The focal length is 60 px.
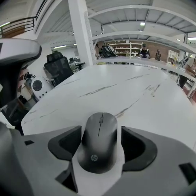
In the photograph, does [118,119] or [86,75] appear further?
[86,75]

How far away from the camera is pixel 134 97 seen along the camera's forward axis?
16.2cm

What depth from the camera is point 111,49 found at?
113.3 centimetres

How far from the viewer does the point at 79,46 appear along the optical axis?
83.6cm

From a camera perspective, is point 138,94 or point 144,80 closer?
point 138,94

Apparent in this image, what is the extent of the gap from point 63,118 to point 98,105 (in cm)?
10.3

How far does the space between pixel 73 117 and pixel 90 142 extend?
92 mm

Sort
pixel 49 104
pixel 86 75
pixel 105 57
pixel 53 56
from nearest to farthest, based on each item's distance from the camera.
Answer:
pixel 49 104 → pixel 86 75 → pixel 53 56 → pixel 105 57

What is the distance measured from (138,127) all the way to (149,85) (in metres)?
0.189

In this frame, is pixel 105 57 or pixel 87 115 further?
pixel 105 57

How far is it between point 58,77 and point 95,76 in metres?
1.068

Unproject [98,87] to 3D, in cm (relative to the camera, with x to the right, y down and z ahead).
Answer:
(0.1, -3.9, 22.7)

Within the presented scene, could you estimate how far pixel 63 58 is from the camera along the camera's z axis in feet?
3.362

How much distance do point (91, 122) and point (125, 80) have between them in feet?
0.735

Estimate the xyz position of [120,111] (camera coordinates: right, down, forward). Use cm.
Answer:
(5.5, 3.2, 13.8)

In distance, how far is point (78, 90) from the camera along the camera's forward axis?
23.5cm

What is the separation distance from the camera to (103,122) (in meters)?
0.090

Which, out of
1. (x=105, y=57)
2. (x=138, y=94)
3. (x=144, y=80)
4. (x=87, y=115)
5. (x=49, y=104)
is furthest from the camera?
(x=105, y=57)

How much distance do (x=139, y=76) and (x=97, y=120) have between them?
305 mm

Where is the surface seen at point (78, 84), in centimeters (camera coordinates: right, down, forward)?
(-9.6, -6.4, 27.4)

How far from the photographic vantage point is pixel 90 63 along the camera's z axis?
1.029 meters

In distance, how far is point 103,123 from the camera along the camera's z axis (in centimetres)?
8.8

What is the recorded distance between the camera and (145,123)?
10.1cm
